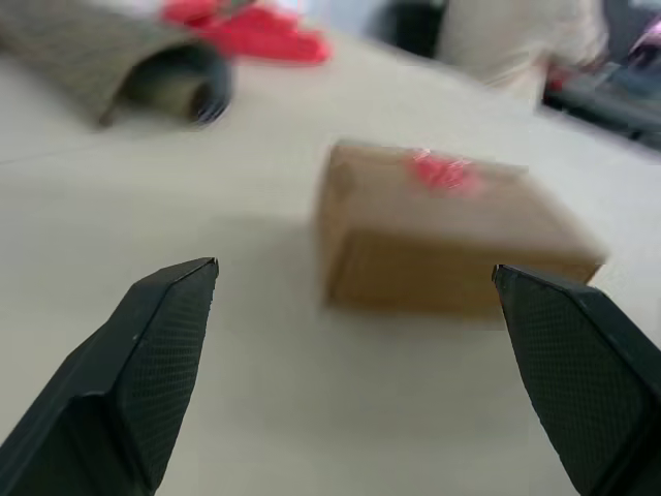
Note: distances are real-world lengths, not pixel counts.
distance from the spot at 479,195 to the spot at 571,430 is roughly seven inches
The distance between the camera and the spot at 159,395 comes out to three inches.
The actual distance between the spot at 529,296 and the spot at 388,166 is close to seven inches.
